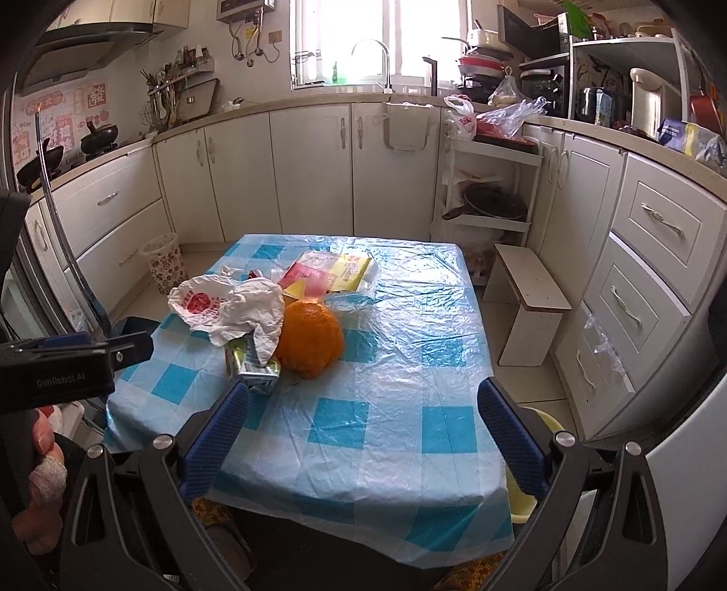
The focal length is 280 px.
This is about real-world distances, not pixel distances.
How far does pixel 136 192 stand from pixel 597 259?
1.927 metres

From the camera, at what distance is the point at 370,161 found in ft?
3.564

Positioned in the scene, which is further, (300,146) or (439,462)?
(300,146)

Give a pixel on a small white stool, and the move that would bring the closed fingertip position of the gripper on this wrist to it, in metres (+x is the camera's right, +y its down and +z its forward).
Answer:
(527, 300), offset (0.466, -0.049, 0.572)

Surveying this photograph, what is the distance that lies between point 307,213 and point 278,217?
15.2cm

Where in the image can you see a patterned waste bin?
(166,263)

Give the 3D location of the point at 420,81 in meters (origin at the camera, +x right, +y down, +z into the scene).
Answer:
(0.349, -1.372, 1.283)

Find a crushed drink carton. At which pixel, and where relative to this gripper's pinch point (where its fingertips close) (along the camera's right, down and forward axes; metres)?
[255, 368], offset (-0.125, 0.036, 0.165)

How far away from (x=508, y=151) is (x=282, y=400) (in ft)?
3.585

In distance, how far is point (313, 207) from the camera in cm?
123.7

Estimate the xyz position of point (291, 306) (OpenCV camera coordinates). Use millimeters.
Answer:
(-94, 2, 351)

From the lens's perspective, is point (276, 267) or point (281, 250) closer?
point (276, 267)

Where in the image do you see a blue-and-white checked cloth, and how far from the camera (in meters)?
[391, 409], 0.298 meters

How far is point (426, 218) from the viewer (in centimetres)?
120.9

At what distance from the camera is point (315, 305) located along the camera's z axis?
356mm

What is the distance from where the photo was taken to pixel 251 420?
270 millimetres

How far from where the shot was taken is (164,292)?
114.1 centimetres

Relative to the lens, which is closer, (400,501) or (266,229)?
(400,501)

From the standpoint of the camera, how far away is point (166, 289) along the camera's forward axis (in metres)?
1.140

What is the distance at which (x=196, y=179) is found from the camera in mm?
1172

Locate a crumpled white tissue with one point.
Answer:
(255,313)

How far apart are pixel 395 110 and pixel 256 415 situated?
1.164m
